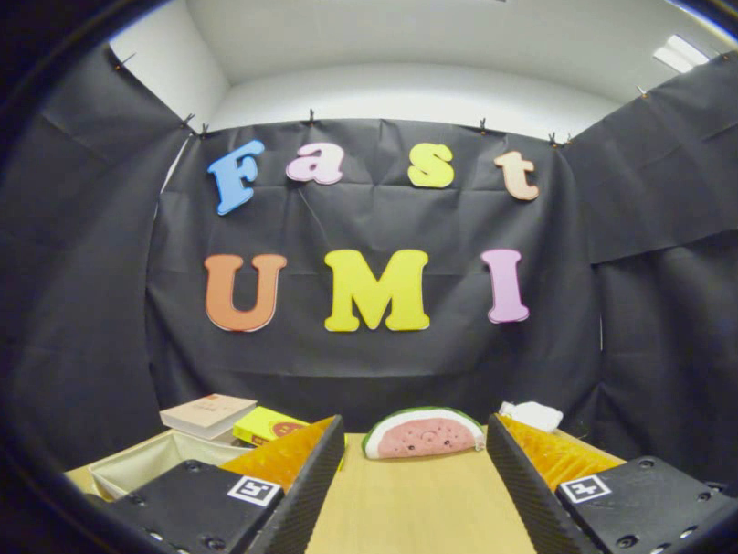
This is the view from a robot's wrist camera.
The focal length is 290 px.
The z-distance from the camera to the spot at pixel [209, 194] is 1.23 metres.
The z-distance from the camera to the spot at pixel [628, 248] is 0.78 metres.
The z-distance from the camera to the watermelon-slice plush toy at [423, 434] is 0.59 metres.
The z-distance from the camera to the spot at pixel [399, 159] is 1.21 metres.
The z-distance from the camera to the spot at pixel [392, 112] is 1.34 metres.
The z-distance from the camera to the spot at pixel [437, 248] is 1.08 metres.
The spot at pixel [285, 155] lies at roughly 1.25 metres from the camera.
